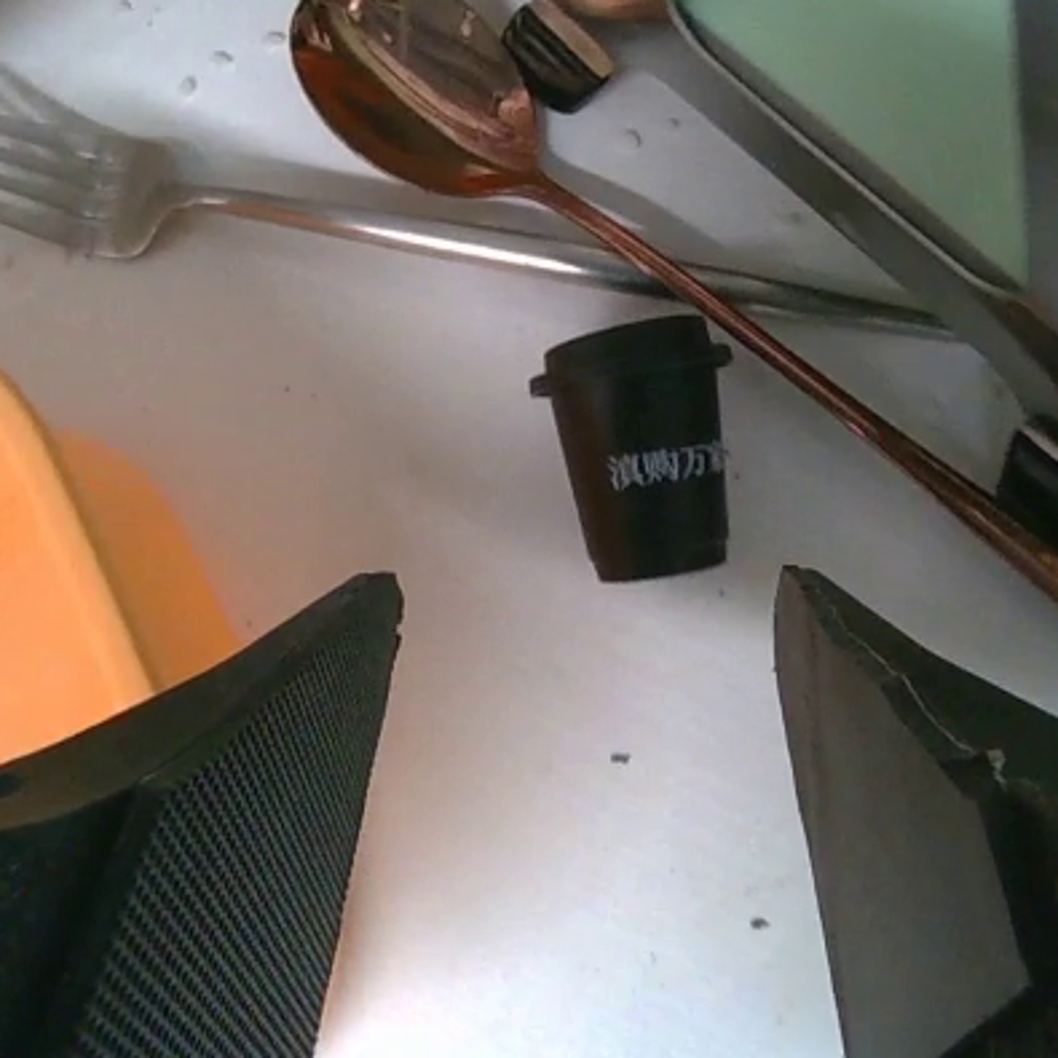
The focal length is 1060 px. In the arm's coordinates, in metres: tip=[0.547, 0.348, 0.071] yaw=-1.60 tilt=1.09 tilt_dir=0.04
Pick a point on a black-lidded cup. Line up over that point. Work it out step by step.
Black-lidded cup: at (636, 400)
Where the gripper would land: (593, 627)
Gap right in the image ≈ 0.012 m
Gap up in the image ≈ 0.034 m
Image right, in the arm's axes = (cos(yaw), sin(yaw)) = (cos(-1.60), sin(-1.60)) = (-0.029, -1.000)
Image up, in the arm's axes = (-sin(yaw), cos(yaw)) = (1.000, -0.029)
Move = gap right × image right + gap up × image up = 0.012 × (-0.029, -1.000) + 0.034 × (1.000, -0.029) = (0.034, -0.013) m
Target = tip + move = (0.547, 0.348) + (0.034, -0.013) = (0.581, 0.335) m
Distance to move = √(0.034² + (-0.013)²) = 0.036 m
Lined up already (within 0.02 m)? 0.036 ≥ 0.02, so no
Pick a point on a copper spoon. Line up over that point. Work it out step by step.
Copper spoon: at (403, 68)
Where the gripper would land: (593, 627)
Gap right in the image ≈ -0.033 m
Gap up in the image ≈ 0.105 m
Image right, in the arm's axes = (cos(yaw), sin(yaw)) = (cos(-1.60), sin(-1.60)) = (-0.029, -1.000)
Image up, in the arm's axes = (-sin(yaw), cos(yaw)) = (1.000, -0.029)
Move = gap right × image right + gap up × image up = -0.033 × (-0.029, -1.000) + 0.105 × (1.000, -0.029) = (0.106, 0.030) m
Target = tip + move = (0.547, 0.348) + (0.106, 0.030) = (0.653, 0.378) m
Distance to move = √(0.106² + 0.030²) = 0.110 m
Lined up already (within 0.02 m)? 0.110 ≥ 0.02, so no
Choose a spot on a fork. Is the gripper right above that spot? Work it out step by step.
Fork: at (92, 188)
Where the gripper would land: (593, 627)
Gap right in the image ≈ -0.106 m
Gap up in the image ≈ 0.093 m
Image right, in the arm's axes = (cos(yaw), sin(yaw)) = (cos(-1.60), sin(-1.60)) = (-0.029, -1.000)
Image up, in the arm's axes = (-sin(yaw), cos(yaw)) = (1.000, -0.029)
Move = gap right × image right + gap up × image up = -0.106 × (-0.029, -1.000) + 0.093 × (1.000, -0.029) = (0.096, 0.103) m
Target = tip + move = (0.547, 0.348) + (0.096, 0.103) = (0.643, 0.451) m
Distance to move = √(0.096² + 0.103²) = 0.141 m
Lined up (within 0.02 m)? 0.141 ≥ 0.02, so no
